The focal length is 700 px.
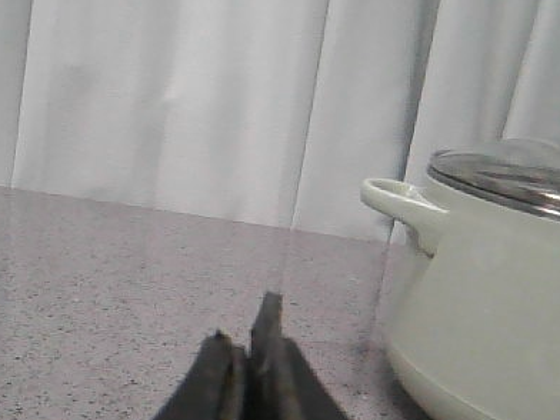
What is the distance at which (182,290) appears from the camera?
534mm

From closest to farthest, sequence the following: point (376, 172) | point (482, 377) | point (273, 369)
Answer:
point (273, 369) → point (482, 377) → point (376, 172)

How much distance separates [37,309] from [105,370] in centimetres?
9.7

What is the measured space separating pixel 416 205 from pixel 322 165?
0.432 metres

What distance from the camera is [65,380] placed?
36.5cm

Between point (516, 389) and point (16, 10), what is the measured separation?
0.630 metres

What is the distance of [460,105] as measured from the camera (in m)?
0.773

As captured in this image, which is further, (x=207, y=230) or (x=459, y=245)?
(x=207, y=230)

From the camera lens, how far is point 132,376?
0.383 meters

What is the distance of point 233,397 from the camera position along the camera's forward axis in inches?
4.27

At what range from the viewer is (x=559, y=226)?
0.304 meters

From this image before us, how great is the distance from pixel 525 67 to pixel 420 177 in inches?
6.22

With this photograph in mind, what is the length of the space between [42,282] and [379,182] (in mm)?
259

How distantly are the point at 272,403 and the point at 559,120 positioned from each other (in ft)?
2.527

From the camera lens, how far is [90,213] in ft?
2.389

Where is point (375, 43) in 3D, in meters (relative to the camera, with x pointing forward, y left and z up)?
(0.758, -0.101, 0.177)

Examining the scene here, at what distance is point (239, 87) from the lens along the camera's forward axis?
0.765 meters

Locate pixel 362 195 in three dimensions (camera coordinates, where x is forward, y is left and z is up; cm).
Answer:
(38.5, -4.5, 0.8)

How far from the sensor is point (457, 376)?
336mm

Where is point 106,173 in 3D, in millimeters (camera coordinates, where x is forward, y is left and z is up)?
(780, 194, 41)

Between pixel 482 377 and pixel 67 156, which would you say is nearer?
pixel 482 377

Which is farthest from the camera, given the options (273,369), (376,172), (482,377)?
(376,172)

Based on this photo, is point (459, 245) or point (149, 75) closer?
point (459, 245)
